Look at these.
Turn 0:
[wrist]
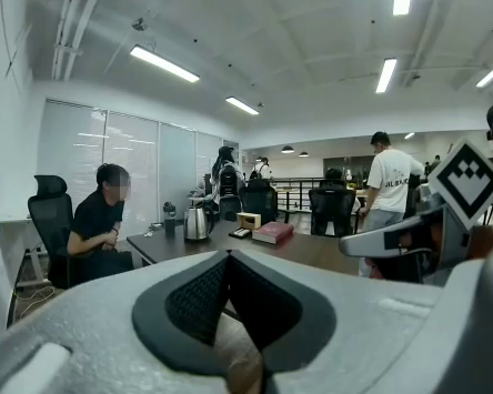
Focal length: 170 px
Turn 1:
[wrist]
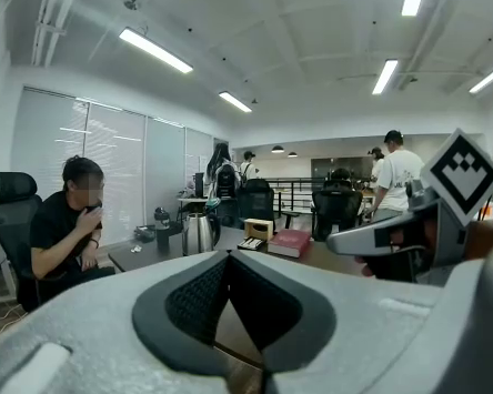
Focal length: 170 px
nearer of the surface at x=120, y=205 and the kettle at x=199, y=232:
kettle at x=199, y=232
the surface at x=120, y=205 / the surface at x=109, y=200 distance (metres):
0.23
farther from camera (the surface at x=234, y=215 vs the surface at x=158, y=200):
surface at x=158, y=200
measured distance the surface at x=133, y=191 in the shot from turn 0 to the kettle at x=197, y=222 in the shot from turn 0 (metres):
2.60
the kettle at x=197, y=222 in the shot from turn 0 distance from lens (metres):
0.98
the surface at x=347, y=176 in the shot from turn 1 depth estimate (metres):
1.73
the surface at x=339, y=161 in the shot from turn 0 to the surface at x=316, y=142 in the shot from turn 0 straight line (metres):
0.97
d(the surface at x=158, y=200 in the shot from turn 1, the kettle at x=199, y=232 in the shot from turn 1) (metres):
2.90
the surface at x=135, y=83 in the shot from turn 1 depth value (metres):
2.34
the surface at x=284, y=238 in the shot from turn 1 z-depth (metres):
0.92
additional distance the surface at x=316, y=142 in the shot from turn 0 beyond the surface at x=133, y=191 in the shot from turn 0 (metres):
1.67
